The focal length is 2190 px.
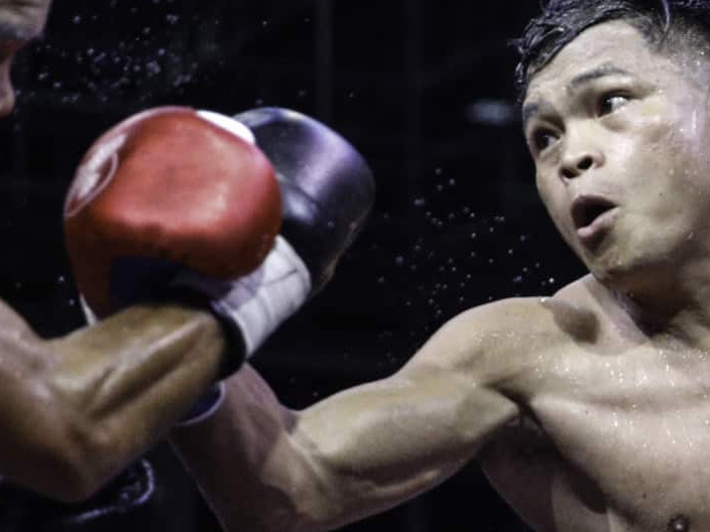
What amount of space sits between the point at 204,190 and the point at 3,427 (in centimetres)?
30

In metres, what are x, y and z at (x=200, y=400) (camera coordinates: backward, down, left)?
(-2.10, 0.13, 0.15)

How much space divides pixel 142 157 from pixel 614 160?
0.79 meters

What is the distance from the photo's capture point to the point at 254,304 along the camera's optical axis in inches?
76.4

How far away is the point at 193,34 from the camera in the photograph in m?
7.49

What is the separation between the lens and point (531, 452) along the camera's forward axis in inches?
102

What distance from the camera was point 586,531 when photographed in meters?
2.51

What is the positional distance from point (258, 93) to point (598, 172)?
23.0 ft

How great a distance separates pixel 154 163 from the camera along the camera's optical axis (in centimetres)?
197

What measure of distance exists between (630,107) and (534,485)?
47 centimetres

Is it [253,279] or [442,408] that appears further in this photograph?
[442,408]

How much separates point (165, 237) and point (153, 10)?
4.36 meters

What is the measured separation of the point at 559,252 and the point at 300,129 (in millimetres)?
6187

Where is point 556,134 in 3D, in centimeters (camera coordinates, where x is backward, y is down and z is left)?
(-266, -16, -24)

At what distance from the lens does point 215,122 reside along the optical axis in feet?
6.56

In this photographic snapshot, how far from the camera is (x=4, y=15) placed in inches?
74.3

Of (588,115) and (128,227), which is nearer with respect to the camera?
(128,227)

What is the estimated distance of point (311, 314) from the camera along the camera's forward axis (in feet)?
32.0

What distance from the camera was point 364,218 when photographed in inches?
87.3

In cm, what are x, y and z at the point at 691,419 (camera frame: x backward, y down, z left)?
(-251, 18, -39)

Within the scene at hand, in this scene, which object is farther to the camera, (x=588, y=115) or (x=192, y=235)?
(x=588, y=115)
